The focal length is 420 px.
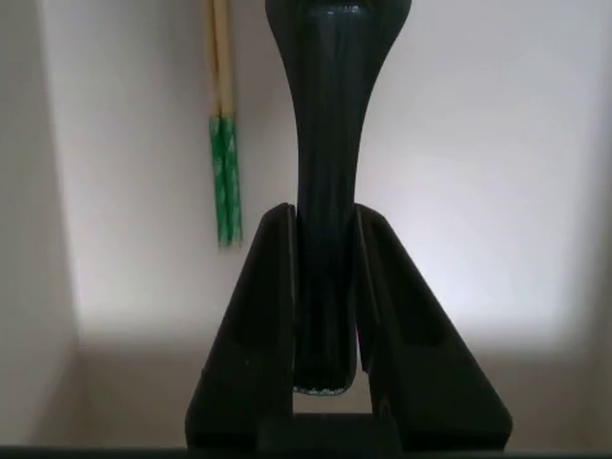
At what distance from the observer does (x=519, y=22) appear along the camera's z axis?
0.729 feet

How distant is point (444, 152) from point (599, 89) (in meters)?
0.091

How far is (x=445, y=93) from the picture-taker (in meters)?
0.233

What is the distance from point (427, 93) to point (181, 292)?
193 mm

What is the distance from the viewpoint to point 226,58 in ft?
0.722

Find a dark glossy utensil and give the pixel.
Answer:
(320, 115)

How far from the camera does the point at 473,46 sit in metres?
0.225

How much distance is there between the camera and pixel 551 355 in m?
0.287

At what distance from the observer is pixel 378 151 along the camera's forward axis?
242 mm

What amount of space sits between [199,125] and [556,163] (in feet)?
0.690

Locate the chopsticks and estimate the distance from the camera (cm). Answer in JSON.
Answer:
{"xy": [219, 128], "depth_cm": 23.4}

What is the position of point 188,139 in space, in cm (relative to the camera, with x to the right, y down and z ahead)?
(-6.8, -5.2, 23.7)

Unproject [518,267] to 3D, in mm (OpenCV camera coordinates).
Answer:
(136, 24, 269)

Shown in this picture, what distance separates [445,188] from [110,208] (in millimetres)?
203

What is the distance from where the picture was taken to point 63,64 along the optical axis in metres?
0.219

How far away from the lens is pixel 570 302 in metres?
0.277
